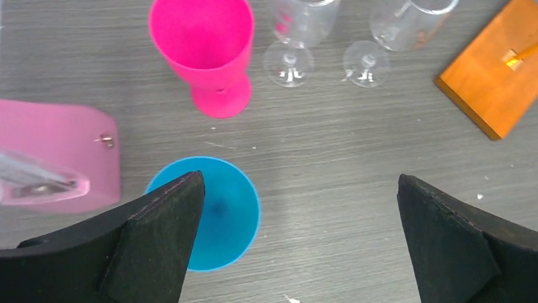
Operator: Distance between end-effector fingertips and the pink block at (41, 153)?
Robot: Approximately 24.3 cm.
